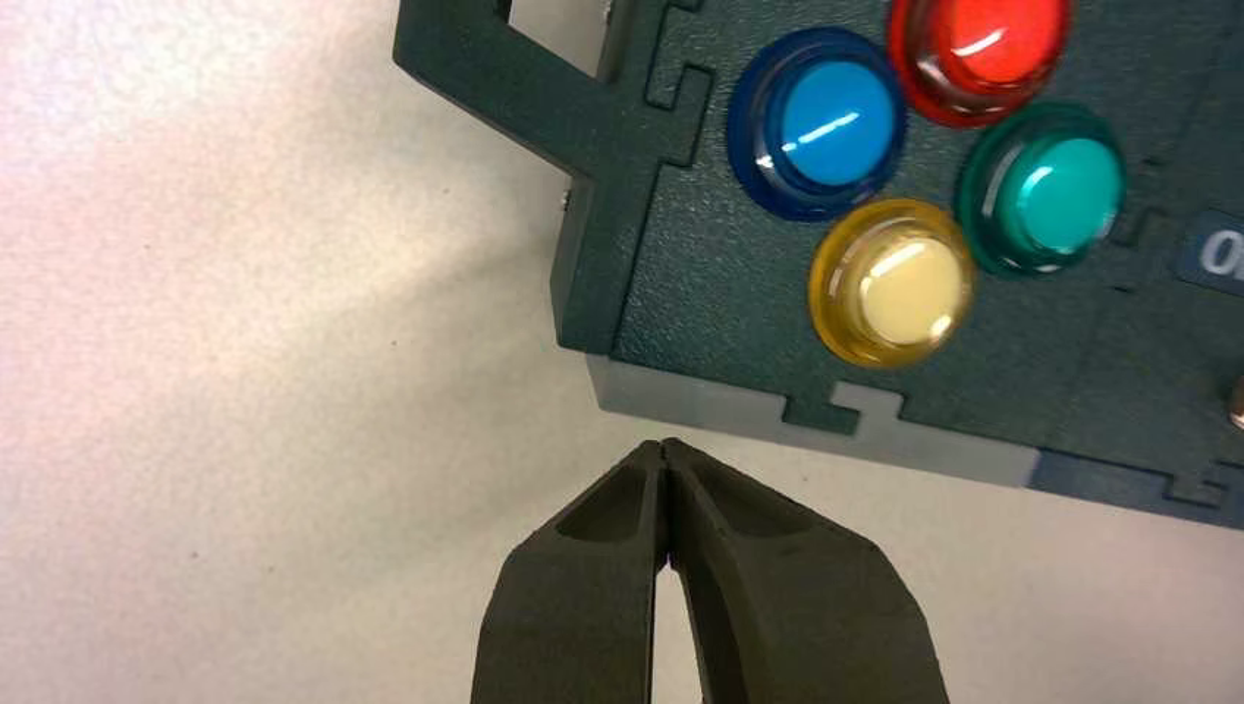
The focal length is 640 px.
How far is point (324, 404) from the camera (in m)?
0.21
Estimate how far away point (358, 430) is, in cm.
21.1
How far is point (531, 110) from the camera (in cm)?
11.6
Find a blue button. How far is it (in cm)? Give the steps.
Position in the image: (839, 106)
Edge pixels: (838, 62), (838, 185)
Span in the image = 185 - 62 = 123 px
True span ≈ 2.2 cm
Depth = focal length · true span / span in the image = 640 · 2.2 / 123 = 11.4 cm
